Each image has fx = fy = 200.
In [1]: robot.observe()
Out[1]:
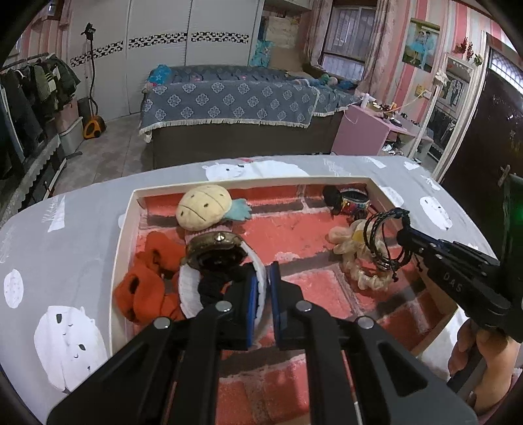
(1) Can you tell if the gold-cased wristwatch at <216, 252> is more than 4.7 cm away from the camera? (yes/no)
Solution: Yes.
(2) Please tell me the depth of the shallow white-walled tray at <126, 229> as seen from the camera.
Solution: 16.3 cm, roughly.
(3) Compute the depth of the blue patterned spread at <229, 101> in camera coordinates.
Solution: Looks like 117.0 cm.
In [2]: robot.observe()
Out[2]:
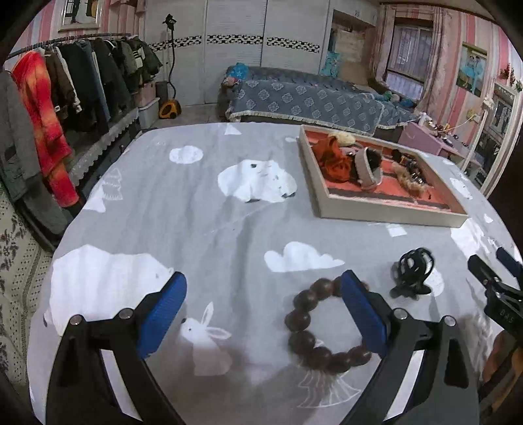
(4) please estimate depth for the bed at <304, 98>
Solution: The bed at <304, 98> sits about 132.7 cm away.
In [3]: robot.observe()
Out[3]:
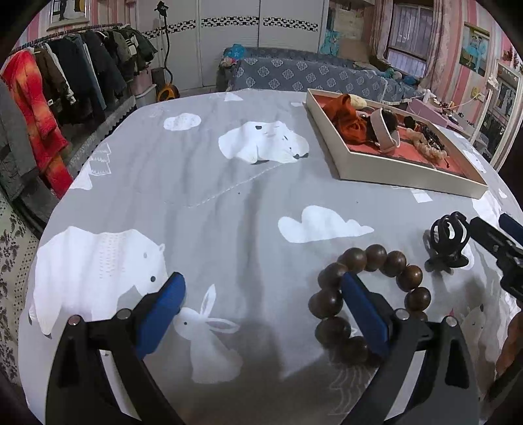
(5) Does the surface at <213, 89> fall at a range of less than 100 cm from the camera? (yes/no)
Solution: No.
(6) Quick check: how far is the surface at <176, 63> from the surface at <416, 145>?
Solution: They're about 347.5 cm apart.
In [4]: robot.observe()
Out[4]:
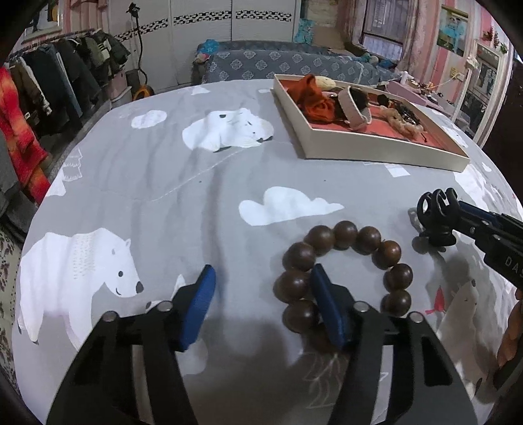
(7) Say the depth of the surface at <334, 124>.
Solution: Close to 25.1 cm.
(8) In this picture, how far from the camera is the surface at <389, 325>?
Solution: Depth: 6.1 cm.
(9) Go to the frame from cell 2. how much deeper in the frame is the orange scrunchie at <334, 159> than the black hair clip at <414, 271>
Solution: By about 12.6 cm.
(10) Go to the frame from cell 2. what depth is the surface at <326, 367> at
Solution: It's roughly 11.7 cm from the lens.
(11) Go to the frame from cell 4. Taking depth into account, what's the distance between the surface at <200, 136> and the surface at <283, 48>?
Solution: 309.7 cm or so.
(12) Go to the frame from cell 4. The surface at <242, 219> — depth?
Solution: I'd estimate 14.8 cm.
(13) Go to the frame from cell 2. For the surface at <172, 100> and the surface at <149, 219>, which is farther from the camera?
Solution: The surface at <172, 100>.
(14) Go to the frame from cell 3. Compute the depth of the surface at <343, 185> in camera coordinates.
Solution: Maybe 19.5 cm.
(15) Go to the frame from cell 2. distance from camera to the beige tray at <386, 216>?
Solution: Approximately 23.7 cm.
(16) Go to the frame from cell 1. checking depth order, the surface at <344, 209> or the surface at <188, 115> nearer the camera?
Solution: The closer one is the surface at <344, 209>.
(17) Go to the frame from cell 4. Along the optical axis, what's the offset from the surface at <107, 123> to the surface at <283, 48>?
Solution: The surface at <283, 48> sits 195.5 cm further back.
